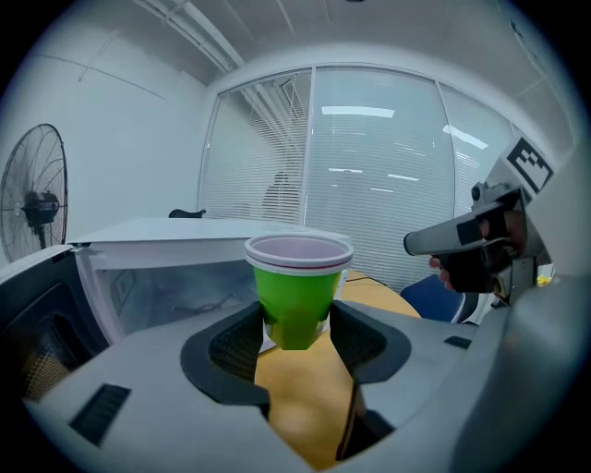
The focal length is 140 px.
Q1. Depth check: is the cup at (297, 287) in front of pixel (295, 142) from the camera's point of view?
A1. Yes.

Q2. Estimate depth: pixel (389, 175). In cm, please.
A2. 79 centimeters.

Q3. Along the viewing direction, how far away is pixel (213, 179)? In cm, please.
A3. 123 centimeters.

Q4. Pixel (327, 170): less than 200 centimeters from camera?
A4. Yes.

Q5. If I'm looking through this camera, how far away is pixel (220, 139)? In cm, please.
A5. 118 centimeters.

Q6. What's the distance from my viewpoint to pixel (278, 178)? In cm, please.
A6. 102 centimeters.

